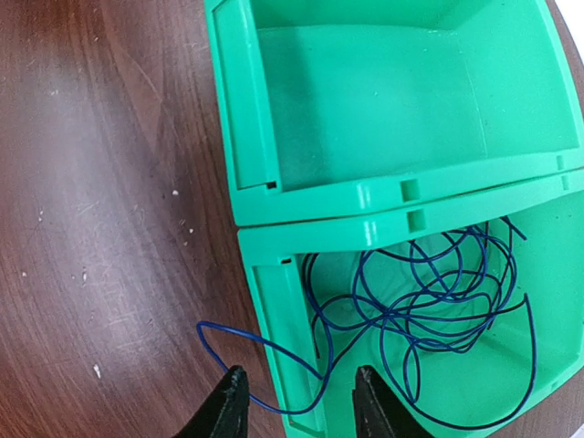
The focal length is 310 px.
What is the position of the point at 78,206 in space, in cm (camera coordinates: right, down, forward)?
(-12.5, -0.6, 14.7)

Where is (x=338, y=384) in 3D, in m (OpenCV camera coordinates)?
(0.025, 0.099, 0.164)

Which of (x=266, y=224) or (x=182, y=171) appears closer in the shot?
(x=266, y=224)

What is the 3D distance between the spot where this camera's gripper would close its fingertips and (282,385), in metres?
0.05

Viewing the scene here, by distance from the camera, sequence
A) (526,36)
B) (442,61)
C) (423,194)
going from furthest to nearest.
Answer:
(442,61) > (526,36) > (423,194)

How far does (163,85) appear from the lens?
154 millimetres

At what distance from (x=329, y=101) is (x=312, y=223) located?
0.09 m

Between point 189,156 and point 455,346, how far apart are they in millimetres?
204

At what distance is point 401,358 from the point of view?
0.18 m

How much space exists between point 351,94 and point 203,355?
17.2 cm

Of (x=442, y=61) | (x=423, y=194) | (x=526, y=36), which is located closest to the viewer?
(x=423, y=194)

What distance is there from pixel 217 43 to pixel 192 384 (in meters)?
0.18

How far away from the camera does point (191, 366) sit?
15.9cm

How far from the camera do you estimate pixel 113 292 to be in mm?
152

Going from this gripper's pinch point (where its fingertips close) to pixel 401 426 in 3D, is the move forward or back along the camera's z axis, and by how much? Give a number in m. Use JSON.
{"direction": "back", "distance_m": 0.034}

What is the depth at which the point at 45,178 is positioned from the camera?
0.468 ft

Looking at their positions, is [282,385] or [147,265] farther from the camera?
[147,265]

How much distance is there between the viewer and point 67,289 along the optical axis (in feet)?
0.48

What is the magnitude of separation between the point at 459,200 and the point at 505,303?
12.2 cm

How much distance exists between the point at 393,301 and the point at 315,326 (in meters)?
0.05

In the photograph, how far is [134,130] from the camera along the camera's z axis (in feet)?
0.50

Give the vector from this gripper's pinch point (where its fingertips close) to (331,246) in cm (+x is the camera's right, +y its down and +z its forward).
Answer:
(1.0, -4.5, 0.7)

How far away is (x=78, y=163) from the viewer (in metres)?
0.15

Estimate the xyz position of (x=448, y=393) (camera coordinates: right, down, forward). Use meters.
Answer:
(0.085, 0.098, 0.139)

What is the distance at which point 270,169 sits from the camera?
0.12 metres

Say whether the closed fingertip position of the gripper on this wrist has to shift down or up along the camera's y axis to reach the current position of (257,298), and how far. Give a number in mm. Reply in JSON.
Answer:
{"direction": "up", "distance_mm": 19}

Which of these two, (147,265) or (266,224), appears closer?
(266,224)
